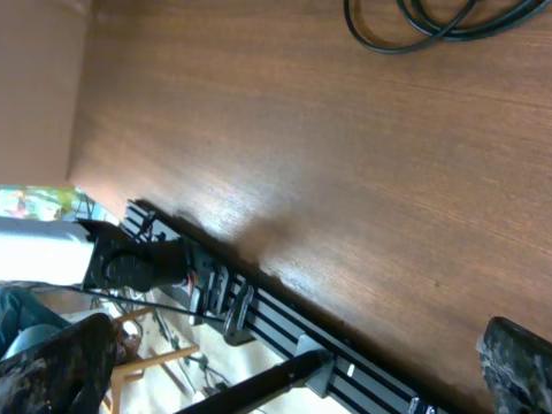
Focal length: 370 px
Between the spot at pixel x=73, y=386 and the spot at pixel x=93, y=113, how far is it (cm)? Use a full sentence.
Going straight from the spot at pixel x=93, y=113 to the spot at pixel x=73, y=386 covers 87.1 cm.
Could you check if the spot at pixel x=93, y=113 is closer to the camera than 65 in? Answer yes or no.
Yes
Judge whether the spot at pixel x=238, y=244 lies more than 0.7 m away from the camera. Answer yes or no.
No
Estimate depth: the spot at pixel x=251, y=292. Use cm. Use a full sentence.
The spot at pixel x=251, y=292 is at a depth of 45.6 cm.
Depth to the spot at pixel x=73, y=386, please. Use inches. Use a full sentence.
The z-distance from the camera to the spot at pixel x=73, y=386 is 3.3 in.
